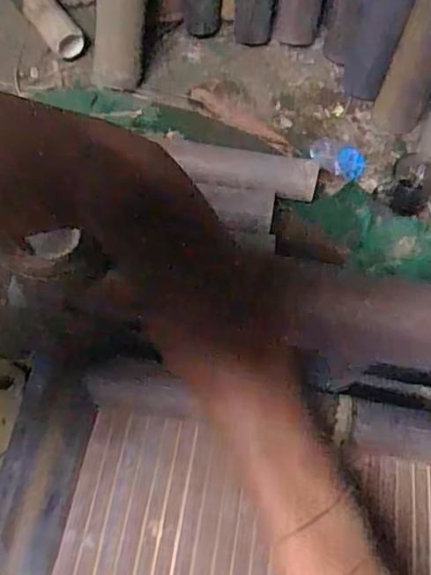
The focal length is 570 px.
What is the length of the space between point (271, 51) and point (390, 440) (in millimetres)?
797

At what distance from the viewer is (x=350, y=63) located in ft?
3.378

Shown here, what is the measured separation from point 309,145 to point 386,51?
0.224 metres

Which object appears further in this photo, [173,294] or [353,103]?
[353,103]

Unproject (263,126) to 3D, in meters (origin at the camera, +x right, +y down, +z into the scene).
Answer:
(0.081, -0.273, 0.951)

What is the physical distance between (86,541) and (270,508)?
0.209 metres

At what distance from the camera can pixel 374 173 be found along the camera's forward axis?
986 mm

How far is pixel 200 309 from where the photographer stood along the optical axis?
46.0 centimetres

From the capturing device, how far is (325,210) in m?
0.956

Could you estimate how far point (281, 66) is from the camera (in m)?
1.047

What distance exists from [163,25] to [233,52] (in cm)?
13.9

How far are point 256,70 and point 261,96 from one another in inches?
4.80

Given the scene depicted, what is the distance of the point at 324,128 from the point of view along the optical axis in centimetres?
101.9

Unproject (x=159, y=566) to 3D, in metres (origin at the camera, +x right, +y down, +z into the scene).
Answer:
(-0.042, 0.208, 0.428)

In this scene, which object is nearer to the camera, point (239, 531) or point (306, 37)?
point (239, 531)

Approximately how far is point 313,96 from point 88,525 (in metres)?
0.847

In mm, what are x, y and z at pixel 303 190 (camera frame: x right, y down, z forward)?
(138, -152, 883)

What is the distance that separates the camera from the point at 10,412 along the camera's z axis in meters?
0.502

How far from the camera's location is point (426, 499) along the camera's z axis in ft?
1.527

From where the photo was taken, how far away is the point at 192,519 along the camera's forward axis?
1.442 feet

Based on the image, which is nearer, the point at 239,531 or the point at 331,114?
the point at 239,531
